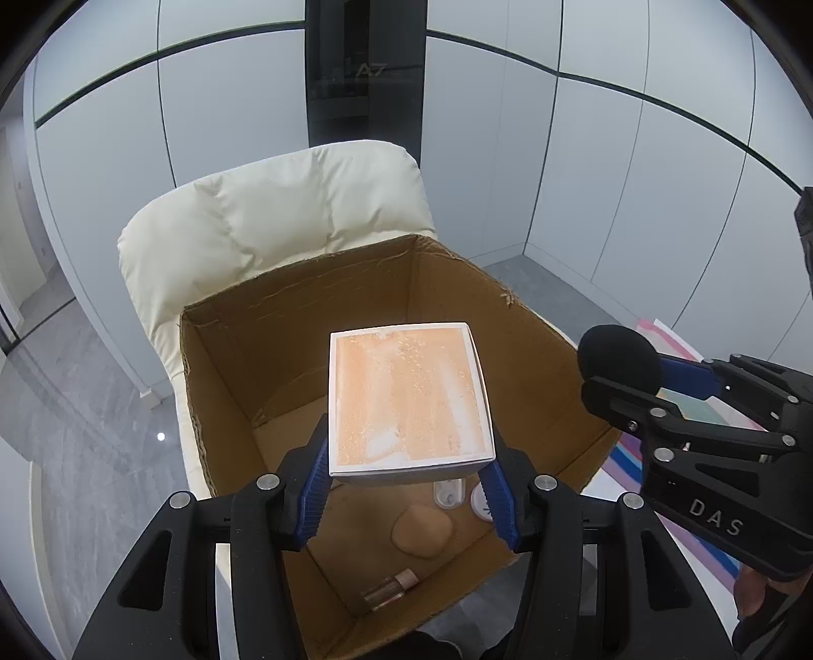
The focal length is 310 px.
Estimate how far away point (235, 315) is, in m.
0.278
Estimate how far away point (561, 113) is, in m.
0.992
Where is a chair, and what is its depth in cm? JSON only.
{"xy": [275, 219], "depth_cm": 41.2}
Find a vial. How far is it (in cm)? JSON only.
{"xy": [389, 589], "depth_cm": 24.7}
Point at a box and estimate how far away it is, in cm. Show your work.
Pixel: (407, 396)
Edge pixels: (328, 408), (488, 399)
Apparent size = √((488 − 328)² + (408 − 399)²) = 160 px
True size ≈ 5.1 cm
Distance = focal length × true size / apparent size = 310 × 5.1 / 160 = 9.9 cm
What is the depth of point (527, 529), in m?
0.063
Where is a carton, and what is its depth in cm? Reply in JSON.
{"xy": [229, 366], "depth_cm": 30.7}
